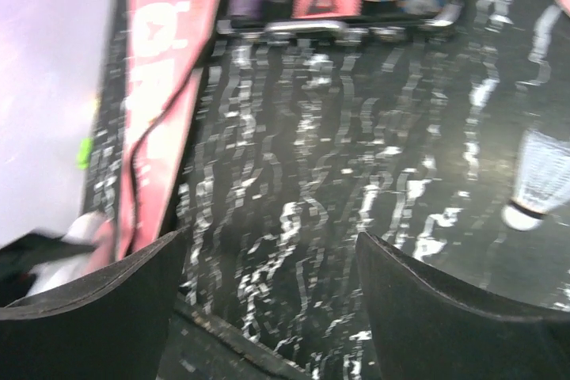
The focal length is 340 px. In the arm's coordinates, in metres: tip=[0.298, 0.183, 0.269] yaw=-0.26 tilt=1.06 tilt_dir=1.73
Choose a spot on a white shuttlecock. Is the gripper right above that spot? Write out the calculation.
White shuttlecock: at (560, 170)
Where the gripper would land: (414, 225)
Offset right in the picture ≈ 0.122 m
Offset up in the picture ≈ 0.049 m
Picture right, in the arm's axes = (cos(yaw), sin(yaw)) = (cos(-0.26), sin(-0.26)) = (0.966, -0.257)
Picture up, in the arm's axes = (-sin(yaw), cos(yaw)) = (0.257, 0.966)
Move = offset right × picture right + offset up × picture up = 0.122 × (0.966, -0.257) + 0.049 × (0.257, 0.966) = (0.130, 0.016) m
New position = tip + move = (0.298, 0.183) + (0.130, 0.016) = (0.428, 0.199) m
Length of the move = √(0.130² + 0.016²) = 0.131 m
Lined up (within 0.02 m)? 0.131 ≥ 0.02, so no
